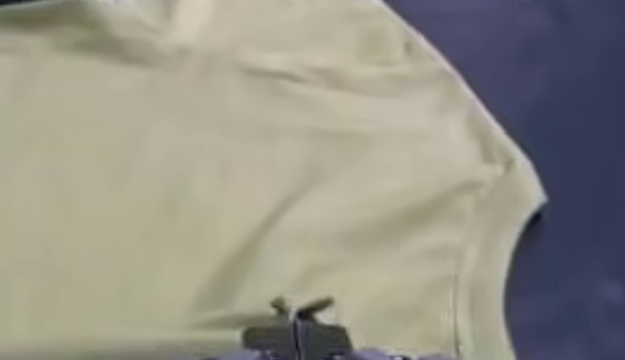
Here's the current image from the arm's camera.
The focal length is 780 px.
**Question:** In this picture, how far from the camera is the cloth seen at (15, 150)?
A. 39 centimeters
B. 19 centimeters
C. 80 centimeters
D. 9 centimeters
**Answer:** A

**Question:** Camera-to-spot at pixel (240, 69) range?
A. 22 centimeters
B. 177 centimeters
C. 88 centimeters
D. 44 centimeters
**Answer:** D

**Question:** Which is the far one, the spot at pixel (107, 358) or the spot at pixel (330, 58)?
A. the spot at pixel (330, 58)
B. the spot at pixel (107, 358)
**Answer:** A

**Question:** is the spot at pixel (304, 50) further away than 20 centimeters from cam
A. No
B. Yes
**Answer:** B

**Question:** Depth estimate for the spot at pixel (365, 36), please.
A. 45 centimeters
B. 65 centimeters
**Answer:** A

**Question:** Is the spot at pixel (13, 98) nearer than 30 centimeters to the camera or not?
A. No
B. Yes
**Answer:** A

